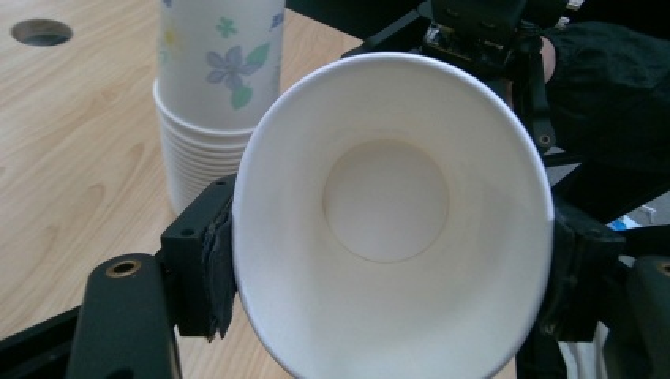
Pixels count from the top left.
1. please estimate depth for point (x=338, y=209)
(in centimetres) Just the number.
12.1
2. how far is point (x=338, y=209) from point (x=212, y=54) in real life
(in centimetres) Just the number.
9.7
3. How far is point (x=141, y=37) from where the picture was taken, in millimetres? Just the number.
382
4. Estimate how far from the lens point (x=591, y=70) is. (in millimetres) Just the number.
256
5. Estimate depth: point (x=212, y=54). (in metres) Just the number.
0.158
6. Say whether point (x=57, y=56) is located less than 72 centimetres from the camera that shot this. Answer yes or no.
Yes.
